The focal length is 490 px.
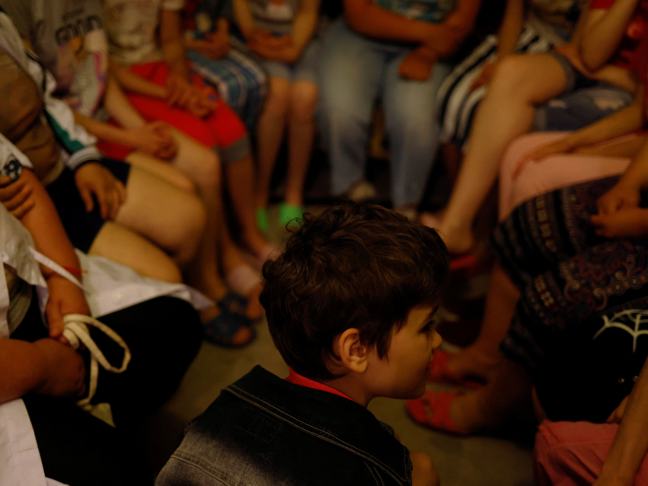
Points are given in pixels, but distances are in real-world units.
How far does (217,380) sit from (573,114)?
1182 mm

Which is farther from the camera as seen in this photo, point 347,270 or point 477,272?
point 477,272

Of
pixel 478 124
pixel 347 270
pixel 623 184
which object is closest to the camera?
pixel 347 270

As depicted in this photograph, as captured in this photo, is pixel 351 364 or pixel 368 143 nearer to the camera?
pixel 351 364

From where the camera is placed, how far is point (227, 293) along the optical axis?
1501 millimetres

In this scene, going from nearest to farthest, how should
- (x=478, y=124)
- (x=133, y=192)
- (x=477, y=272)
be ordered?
(x=133, y=192)
(x=478, y=124)
(x=477, y=272)

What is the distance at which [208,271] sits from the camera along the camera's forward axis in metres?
1.45

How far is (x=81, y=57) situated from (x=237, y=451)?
3.62 ft

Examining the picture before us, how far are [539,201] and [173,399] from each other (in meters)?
0.97

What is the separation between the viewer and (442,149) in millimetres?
1775

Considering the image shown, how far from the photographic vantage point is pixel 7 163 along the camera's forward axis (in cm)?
88

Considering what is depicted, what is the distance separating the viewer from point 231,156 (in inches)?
61.0

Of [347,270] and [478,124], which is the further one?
[478,124]

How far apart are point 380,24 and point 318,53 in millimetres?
244

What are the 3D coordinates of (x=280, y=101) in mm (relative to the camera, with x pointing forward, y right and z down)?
(1703, -149, -485)

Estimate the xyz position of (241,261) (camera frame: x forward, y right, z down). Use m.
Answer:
(1.60, -0.27, 0.06)

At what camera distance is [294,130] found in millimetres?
1762

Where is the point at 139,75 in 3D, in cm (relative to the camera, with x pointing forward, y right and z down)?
(150, -56, -50)

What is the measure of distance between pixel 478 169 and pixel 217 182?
2.45 feet

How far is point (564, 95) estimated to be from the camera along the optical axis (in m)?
1.38

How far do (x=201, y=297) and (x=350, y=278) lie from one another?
0.50 m

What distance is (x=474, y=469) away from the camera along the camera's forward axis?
3.51 feet

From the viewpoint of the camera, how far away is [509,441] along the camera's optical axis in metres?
1.12
